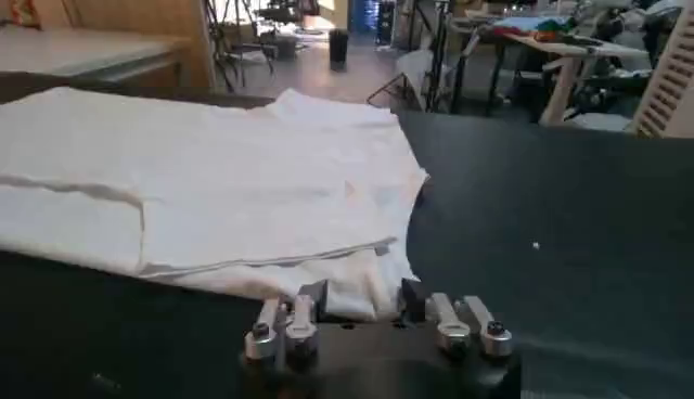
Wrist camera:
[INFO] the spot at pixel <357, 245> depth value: 26.1 centimetres
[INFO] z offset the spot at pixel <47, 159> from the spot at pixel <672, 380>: 17.0 centimetres
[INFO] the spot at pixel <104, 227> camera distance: 27.6 centimetres
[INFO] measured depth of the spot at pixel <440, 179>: 38.5 centimetres
